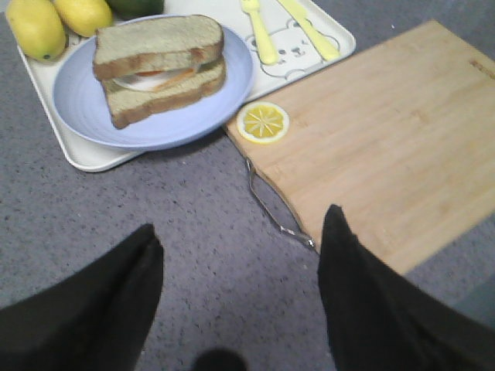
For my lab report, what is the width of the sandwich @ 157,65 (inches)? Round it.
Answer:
Approx. 6 inches
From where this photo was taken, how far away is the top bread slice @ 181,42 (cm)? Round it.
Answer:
Approx. 41 centimeters
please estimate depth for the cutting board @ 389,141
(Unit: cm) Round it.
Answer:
Approx. 40 centimeters
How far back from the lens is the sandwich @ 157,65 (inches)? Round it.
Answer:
Approx. 16 inches
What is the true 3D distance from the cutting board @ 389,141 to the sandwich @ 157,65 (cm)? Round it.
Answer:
Approx. 25 centimeters
